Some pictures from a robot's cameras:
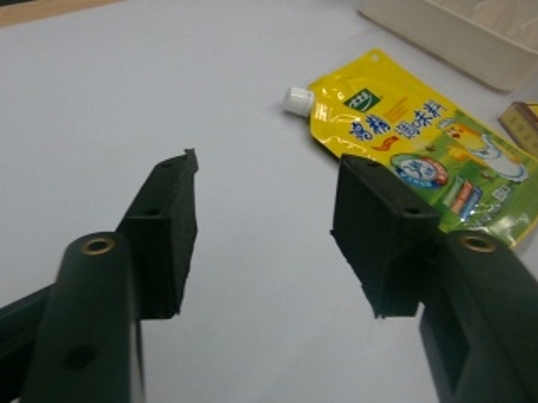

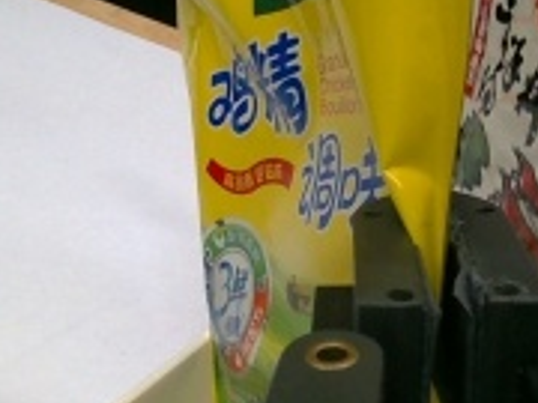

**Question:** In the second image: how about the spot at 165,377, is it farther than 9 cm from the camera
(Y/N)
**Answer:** Y

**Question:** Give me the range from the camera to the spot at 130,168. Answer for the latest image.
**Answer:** 39.9 cm

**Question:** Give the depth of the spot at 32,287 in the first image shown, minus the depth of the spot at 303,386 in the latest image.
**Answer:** 11.4 cm

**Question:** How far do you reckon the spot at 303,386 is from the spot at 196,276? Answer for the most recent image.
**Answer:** 26.0 cm

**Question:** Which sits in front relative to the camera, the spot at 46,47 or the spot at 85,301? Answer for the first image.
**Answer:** The spot at 85,301

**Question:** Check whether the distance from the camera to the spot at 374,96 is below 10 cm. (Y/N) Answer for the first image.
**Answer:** N

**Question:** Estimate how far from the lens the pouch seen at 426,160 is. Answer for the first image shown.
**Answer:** 28.6 cm

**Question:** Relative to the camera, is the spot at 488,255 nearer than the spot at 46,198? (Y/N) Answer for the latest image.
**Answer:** Y

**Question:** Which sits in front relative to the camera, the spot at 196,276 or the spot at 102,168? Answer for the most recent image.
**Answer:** The spot at 196,276

